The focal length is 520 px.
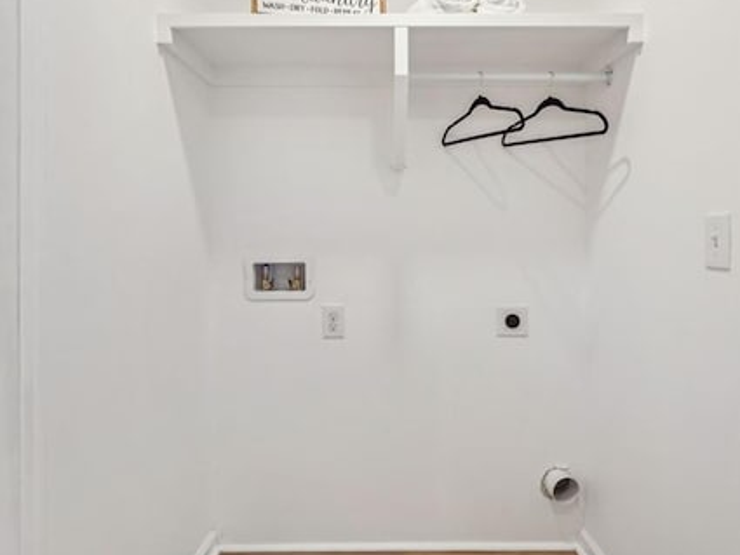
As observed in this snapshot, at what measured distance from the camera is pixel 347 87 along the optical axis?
1.80 m

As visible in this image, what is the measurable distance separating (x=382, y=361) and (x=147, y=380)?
0.78 meters

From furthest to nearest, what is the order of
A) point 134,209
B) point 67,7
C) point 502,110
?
1. point 502,110
2. point 134,209
3. point 67,7

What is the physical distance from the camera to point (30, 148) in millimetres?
883

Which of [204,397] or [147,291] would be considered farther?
[204,397]

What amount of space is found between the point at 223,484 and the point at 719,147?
182cm

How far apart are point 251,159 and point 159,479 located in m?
1.04

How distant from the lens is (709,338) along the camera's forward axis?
1.14 m

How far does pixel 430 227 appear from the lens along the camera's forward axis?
6.03ft

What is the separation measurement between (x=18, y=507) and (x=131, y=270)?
1.91 ft

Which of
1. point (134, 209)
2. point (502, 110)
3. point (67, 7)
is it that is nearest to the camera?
point (67, 7)

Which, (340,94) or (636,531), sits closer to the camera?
(636,531)

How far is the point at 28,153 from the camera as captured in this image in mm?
880

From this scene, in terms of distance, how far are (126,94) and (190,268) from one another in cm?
60

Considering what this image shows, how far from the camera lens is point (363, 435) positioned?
1.90 meters

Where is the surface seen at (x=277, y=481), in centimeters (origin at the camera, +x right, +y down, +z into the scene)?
(-32, 72, 192)

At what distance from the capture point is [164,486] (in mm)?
1538

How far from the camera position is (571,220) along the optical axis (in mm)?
1815

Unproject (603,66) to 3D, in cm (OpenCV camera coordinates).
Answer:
(75, -68, 161)

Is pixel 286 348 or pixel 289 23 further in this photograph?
pixel 286 348

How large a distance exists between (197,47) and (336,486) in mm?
1545

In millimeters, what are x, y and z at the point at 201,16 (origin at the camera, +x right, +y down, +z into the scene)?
(-465, -724, 1425)

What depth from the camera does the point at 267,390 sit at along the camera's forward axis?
190 centimetres
